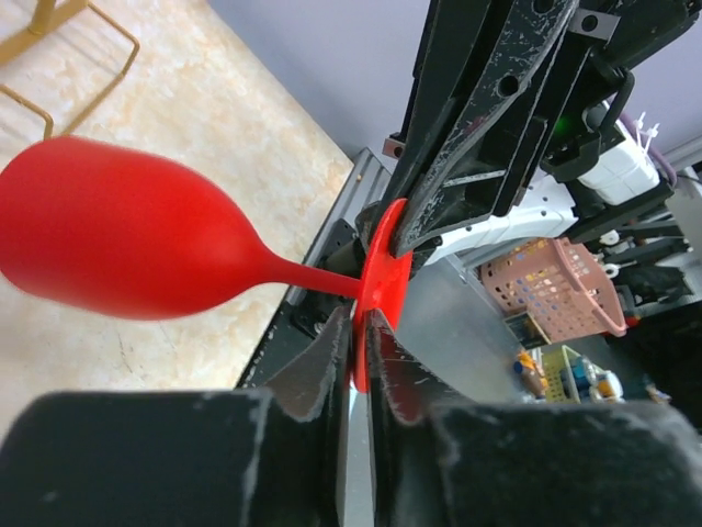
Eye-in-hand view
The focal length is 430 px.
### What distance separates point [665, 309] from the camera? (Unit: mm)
4342 mm

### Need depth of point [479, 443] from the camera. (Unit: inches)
1.2 in

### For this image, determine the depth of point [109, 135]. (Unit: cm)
40.7 cm

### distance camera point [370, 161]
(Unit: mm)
758 mm

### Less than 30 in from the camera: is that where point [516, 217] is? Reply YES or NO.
YES

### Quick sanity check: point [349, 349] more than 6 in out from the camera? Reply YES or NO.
NO

